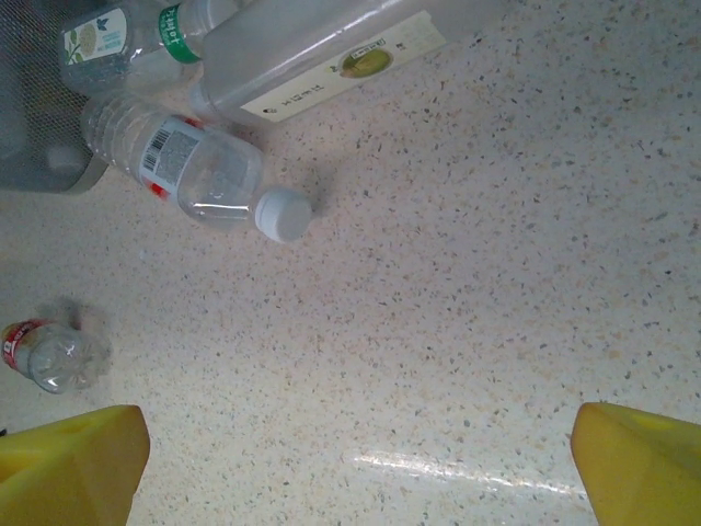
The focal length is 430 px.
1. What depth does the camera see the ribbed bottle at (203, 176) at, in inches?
approximately 10.3 inches
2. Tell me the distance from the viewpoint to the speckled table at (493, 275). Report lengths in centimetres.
approximately 22.1 centimetres
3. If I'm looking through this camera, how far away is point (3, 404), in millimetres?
approximately 605 millimetres
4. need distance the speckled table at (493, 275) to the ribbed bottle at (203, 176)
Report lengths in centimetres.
approximately 17.9 centimetres
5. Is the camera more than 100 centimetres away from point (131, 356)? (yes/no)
no
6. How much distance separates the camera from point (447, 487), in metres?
approximately 0.235 metres
